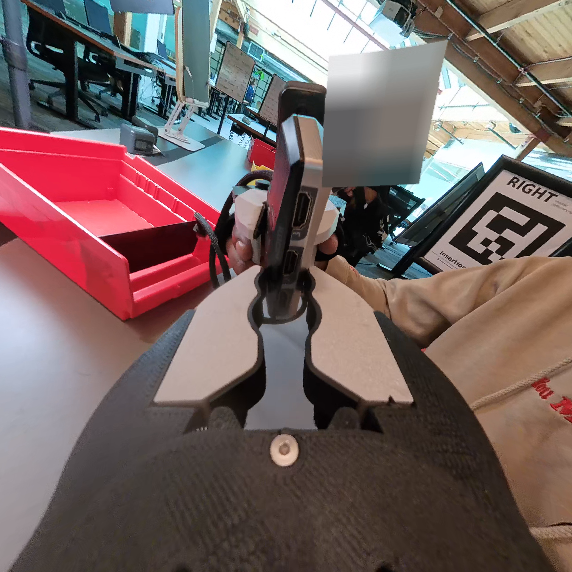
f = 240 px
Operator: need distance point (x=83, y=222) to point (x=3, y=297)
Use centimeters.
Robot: They're about 17.8 centimeters apart.
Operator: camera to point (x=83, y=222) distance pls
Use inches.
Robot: Maybe 15.4 inches.
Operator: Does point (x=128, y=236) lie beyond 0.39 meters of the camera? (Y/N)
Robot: N.
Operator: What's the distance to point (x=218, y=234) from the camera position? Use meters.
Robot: Estimated at 0.211 meters.
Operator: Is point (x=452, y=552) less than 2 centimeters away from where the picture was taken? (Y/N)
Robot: N.
